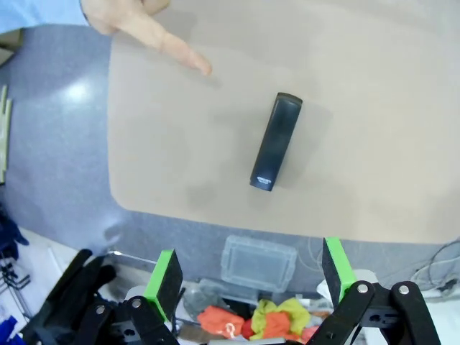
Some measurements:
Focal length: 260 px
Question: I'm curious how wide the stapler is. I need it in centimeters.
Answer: 2.9

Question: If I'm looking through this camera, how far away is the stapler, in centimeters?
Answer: 28.7

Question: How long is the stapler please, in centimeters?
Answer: 11.7

